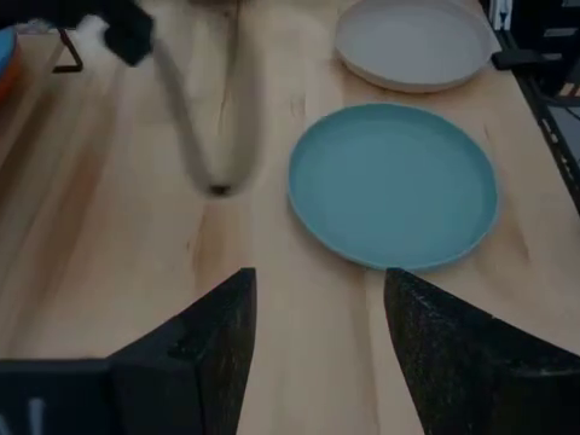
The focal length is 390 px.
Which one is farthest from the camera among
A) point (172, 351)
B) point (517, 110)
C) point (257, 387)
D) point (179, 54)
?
point (179, 54)

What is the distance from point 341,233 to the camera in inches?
13.51

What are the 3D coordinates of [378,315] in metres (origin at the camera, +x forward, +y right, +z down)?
(0.306, 0.070, 0.077)

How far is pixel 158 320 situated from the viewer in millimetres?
306

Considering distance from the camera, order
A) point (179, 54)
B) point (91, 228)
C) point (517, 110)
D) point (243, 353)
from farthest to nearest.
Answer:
point (179, 54), point (517, 110), point (91, 228), point (243, 353)

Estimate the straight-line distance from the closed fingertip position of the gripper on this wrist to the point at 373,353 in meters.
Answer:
0.20

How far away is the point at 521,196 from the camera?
1.210 feet

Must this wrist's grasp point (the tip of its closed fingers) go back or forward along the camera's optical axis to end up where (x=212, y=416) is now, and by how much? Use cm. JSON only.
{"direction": "back", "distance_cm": 4.3}

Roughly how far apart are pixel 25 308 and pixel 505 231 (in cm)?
41.2

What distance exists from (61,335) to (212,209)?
15.7cm

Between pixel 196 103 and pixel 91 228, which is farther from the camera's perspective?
pixel 196 103

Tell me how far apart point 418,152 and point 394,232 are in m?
0.10

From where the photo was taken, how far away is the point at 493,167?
364 mm

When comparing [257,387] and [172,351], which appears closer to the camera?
[172,351]

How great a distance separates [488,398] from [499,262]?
30.7 centimetres

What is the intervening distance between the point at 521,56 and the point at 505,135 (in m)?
0.14

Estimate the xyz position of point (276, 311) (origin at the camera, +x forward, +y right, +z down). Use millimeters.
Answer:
(309, -11, 74)

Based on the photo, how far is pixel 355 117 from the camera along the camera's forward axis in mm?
412

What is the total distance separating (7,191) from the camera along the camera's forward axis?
38.0 centimetres

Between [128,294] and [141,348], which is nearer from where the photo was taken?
[141,348]

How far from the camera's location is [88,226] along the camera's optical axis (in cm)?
35.6

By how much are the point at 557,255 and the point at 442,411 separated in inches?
12.89

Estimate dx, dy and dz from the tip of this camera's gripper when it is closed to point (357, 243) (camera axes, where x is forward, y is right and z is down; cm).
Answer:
(22.8, 4.7, 0.2)

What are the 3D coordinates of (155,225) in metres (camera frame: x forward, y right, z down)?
(0.356, -0.122, 0.007)

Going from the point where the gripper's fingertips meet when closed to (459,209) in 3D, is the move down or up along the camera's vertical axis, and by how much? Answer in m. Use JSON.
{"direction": "up", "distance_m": 0.027}

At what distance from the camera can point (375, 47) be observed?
50.1cm

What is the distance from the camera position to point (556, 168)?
1.271 feet
